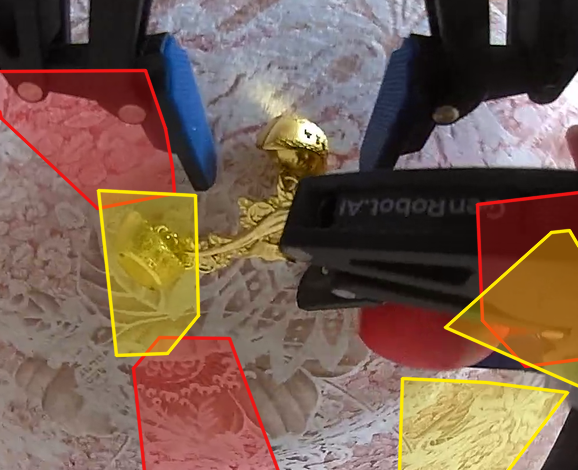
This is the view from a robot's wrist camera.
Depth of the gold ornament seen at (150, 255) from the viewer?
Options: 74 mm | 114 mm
114 mm
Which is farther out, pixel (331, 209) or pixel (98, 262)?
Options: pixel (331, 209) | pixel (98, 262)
pixel (98, 262)
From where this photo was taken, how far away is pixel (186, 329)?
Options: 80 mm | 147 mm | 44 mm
147 mm
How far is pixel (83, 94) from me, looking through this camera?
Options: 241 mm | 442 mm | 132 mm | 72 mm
72 mm
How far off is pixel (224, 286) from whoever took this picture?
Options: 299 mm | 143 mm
143 mm
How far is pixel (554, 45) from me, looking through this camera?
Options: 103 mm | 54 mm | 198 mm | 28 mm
54 mm
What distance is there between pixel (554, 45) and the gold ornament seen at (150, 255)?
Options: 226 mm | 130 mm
130 mm
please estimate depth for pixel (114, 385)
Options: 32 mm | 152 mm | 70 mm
152 mm
